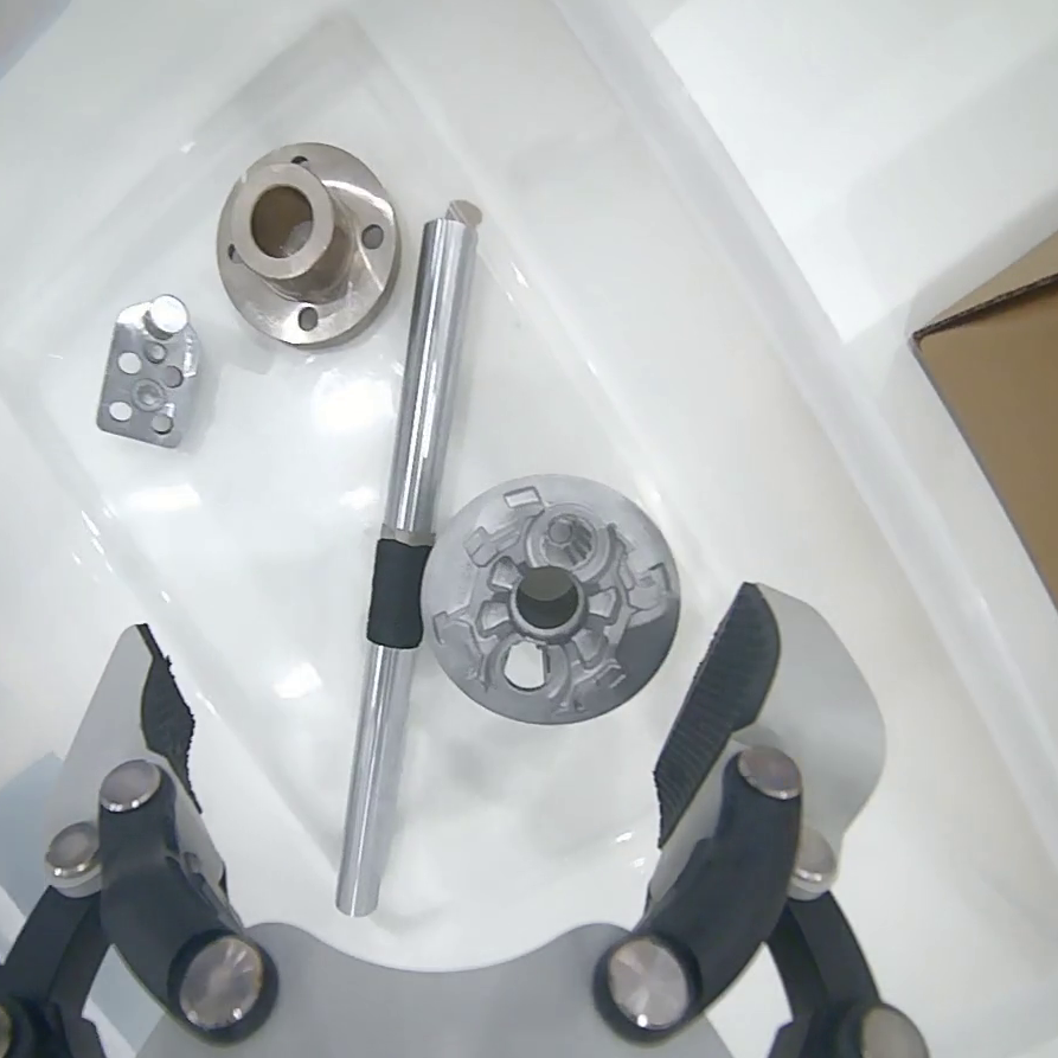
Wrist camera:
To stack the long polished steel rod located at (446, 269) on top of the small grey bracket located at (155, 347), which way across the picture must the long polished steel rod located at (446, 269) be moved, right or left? left
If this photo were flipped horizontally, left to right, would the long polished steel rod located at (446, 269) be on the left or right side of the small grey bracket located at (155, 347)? left
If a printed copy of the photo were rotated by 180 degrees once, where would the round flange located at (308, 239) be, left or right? right
